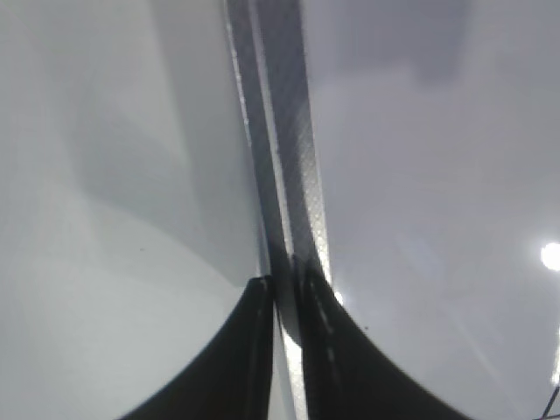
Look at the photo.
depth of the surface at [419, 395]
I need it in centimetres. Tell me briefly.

From the viewpoint of this photo, the surface at [419, 395] is 6.7 centimetres away.

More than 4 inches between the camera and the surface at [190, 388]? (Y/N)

N

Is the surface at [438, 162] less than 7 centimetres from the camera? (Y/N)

N

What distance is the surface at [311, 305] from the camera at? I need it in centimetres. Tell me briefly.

The surface at [311, 305] lies at roughly 10.1 centimetres from the camera.

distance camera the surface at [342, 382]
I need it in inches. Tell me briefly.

Along the camera's viewing axis, the surface at [342, 382] is 2.8 inches out.

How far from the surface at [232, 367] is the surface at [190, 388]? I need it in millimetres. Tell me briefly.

The surface at [190, 388] and the surface at [232, 367] sit about 9 millimetres from each other.

